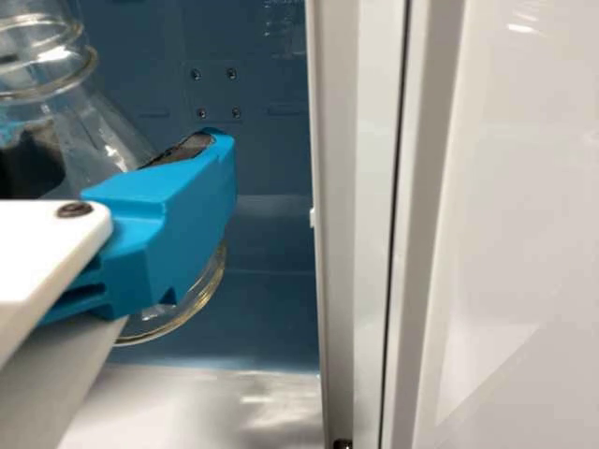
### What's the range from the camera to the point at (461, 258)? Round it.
0.09 meters.

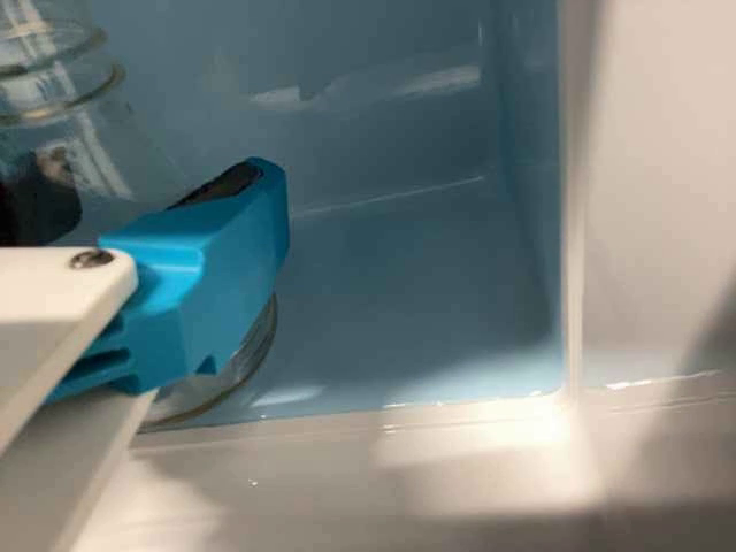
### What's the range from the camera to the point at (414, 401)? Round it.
0.16 meters.

